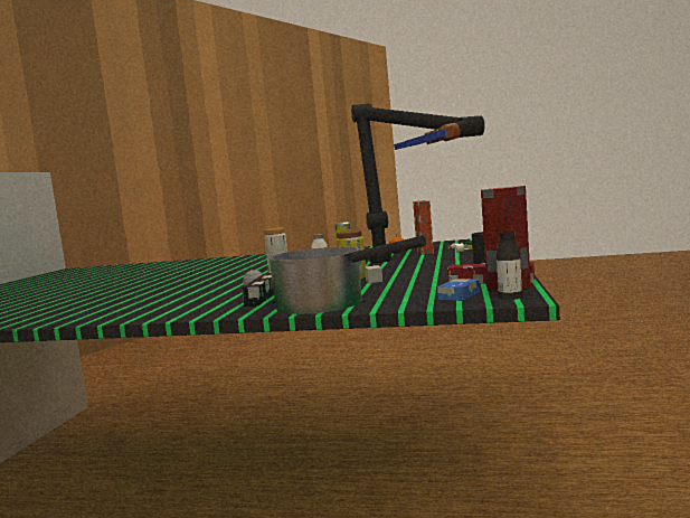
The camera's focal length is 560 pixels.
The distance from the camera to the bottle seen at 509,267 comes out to 111.5 cm.
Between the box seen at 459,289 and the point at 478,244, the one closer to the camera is the box seen at 459,289.
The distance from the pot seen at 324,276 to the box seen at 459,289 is 27.7 cm.
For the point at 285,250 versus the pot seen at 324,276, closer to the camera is the pot seen at 324,276.
